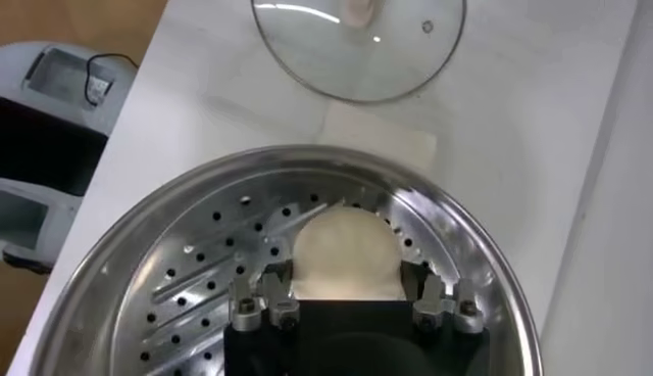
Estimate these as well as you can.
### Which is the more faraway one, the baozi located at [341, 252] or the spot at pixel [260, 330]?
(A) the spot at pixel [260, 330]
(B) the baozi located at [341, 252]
B

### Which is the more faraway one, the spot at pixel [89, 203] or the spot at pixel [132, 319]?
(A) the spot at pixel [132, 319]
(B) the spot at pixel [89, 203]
B

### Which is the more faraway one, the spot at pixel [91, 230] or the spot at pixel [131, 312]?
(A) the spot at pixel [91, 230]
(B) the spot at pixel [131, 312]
A

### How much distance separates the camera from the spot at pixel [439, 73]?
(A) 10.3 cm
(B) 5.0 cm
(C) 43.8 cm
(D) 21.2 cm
C

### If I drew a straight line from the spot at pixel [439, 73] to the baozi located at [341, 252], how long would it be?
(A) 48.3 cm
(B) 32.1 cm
B

